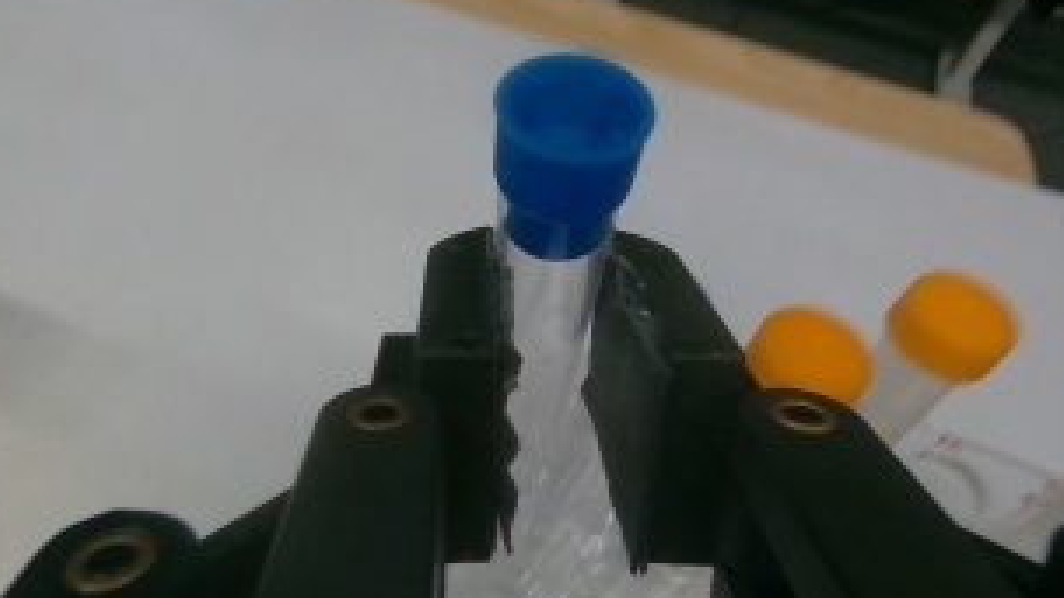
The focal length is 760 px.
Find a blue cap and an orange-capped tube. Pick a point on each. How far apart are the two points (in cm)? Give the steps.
Blue cap: pixel (572, 106), depth ≈ 7.4 cm
Orange-capped tube: pixel (950, 340), depth ≈ 14.5 cm
Difference across the image ≈ 8.7 cm
Depth difference = 14.5 - 7.4 = 7.1 cm
Distance = √(difference across the image² + depth difference²) = √(8.7² + 7.1²) = 11.2 cm
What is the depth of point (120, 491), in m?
0.230
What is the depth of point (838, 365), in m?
0.136
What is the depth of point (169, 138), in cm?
33.9
